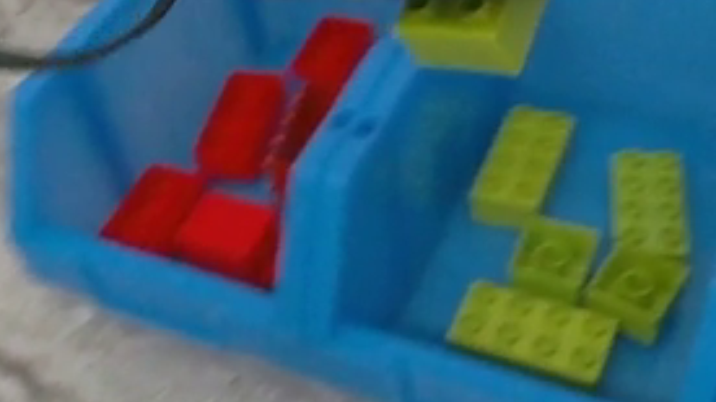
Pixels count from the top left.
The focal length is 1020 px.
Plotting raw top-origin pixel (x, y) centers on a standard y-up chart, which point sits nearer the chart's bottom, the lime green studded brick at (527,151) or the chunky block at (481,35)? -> the chunky block
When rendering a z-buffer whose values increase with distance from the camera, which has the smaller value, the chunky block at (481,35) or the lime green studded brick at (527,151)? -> the chunky block
